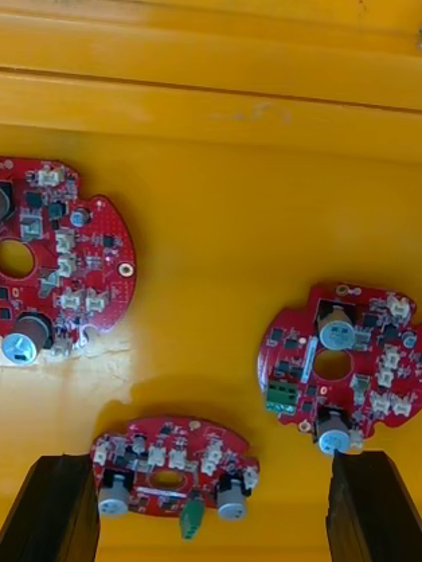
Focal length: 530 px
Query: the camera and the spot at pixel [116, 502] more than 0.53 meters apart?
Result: No
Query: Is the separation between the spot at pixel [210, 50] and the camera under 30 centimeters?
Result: Yes
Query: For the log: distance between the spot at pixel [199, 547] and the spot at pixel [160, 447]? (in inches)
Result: Estimated: 4.1 inches.
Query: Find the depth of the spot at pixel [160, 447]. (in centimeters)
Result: 28.3 centimeters, roughly.
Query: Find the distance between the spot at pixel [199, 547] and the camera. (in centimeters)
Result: Maybe 34.7 centimeters.
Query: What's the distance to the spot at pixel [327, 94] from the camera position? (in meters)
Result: Approximately 0.150 meters.
